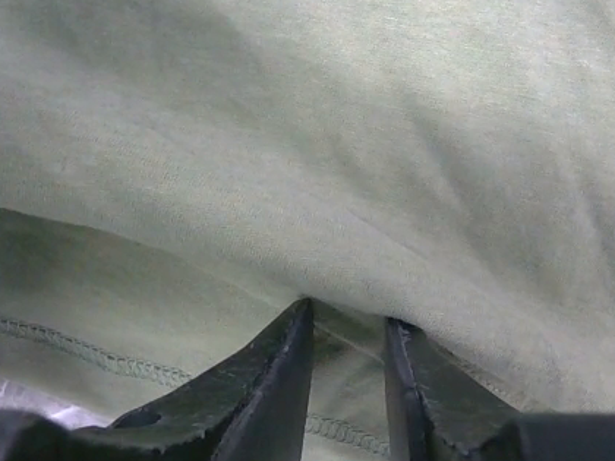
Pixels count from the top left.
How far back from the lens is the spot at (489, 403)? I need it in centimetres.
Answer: 8.1
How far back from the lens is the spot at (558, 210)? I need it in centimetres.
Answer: 13.7
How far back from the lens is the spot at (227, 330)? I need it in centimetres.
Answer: 15.4
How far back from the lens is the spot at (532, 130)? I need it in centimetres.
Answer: 13.2
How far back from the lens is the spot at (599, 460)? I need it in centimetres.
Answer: 3.0
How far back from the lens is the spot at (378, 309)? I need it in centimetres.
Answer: 13.8
